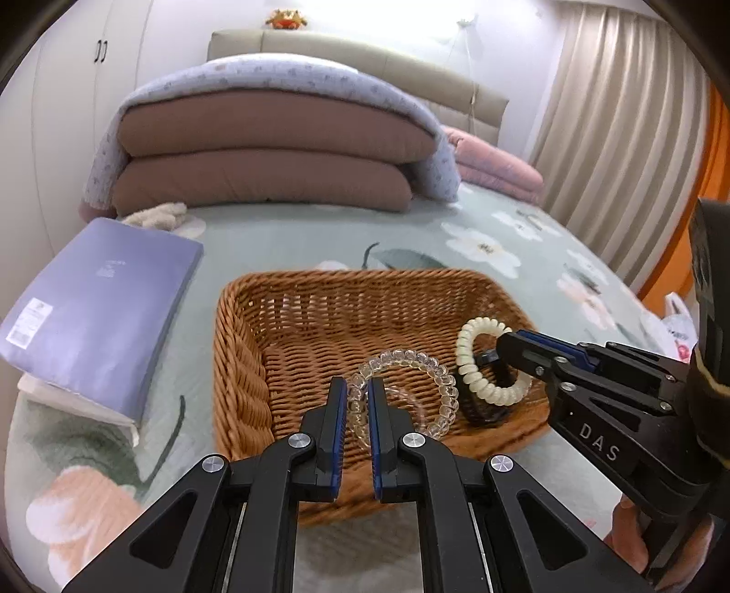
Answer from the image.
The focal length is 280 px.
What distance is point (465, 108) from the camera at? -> Depth: 135.7 centimetres.
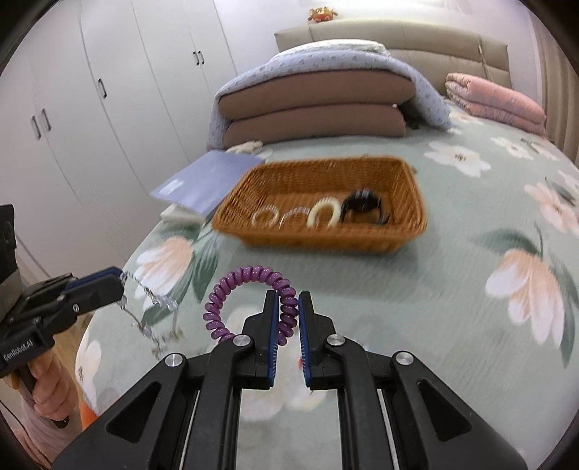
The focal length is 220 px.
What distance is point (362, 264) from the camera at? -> Depth: 27.2 centimetres.
